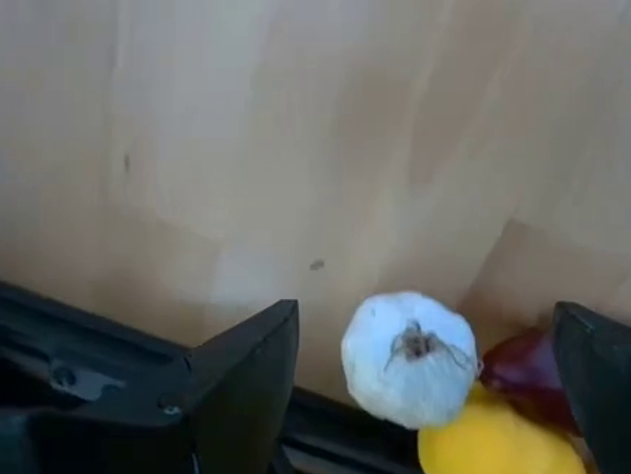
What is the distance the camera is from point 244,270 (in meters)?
0.19

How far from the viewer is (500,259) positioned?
16.7cm

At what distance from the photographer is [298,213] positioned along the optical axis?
176 millimetres

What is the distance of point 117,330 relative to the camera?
216 mm

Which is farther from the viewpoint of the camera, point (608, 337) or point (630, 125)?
point (630, 125)

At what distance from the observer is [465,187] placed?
0.514 ft

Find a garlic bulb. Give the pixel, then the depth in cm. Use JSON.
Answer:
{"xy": [409, 359], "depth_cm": 14.8}

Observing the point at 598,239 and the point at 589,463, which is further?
the point at 598,239

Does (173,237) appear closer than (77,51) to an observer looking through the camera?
No

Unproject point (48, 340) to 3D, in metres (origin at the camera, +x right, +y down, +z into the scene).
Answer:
(-0.110, 0.043, 0.206)

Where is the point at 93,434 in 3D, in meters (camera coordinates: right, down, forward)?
(-0.019, 0.017, 0.043)

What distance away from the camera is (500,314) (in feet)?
0.58

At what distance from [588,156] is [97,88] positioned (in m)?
0.17

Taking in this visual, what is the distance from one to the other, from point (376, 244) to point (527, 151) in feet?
0.21

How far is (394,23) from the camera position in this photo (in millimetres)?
138

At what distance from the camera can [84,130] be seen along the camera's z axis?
7.04 inches

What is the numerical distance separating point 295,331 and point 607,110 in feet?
0.38

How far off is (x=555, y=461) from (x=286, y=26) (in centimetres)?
17.5
